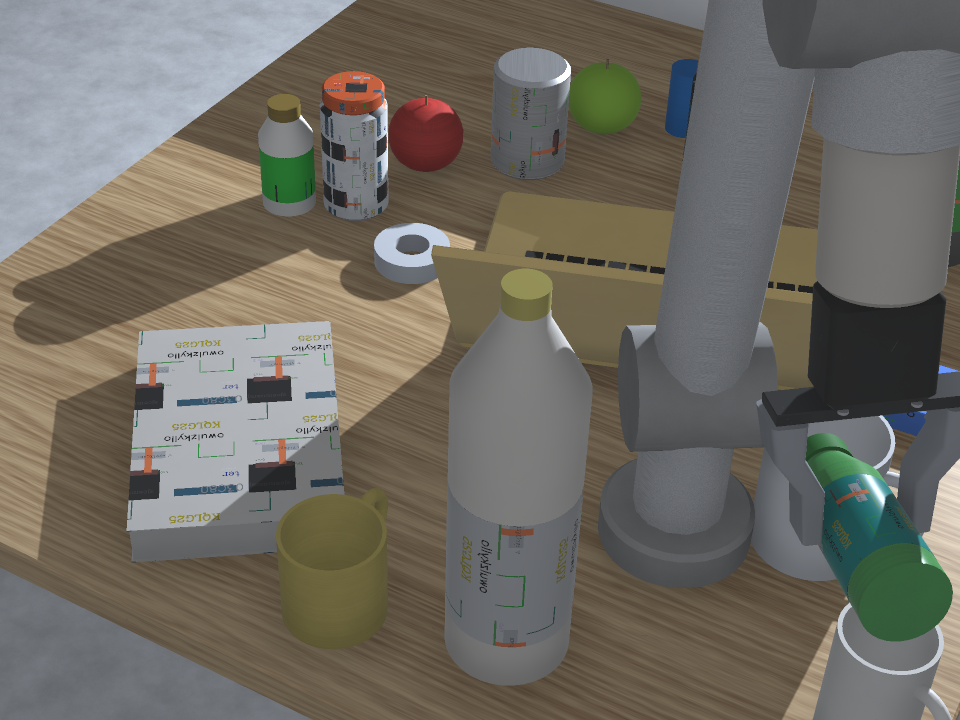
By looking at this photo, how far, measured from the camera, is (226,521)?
3.838 ft

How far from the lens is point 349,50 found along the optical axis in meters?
1.777

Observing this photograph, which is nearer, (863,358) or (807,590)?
(863,358)

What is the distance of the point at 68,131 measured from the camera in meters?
2.815

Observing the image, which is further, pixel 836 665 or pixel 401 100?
pixel 401 100

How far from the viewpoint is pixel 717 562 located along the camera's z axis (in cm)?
116.2

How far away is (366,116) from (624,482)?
44.7 cm

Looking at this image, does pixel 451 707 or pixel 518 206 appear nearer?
pixel 451 707

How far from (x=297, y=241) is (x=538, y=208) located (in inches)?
9.04

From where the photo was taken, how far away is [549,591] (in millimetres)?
1053

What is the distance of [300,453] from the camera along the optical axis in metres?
1.227

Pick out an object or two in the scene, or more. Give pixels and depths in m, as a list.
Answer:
- jar (354, 145): 1.464 m
- book (229, 437): 1.239 m

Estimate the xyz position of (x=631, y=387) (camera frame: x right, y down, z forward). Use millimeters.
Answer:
(104, 19, 1106)

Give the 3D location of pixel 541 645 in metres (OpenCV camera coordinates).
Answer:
(0.041, 0.192, 1.085)

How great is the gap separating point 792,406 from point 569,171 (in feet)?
2.972

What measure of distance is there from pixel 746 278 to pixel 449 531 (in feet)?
0.825

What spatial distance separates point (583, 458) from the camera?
100.5 centimetres

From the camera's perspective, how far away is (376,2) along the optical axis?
6.120 ft
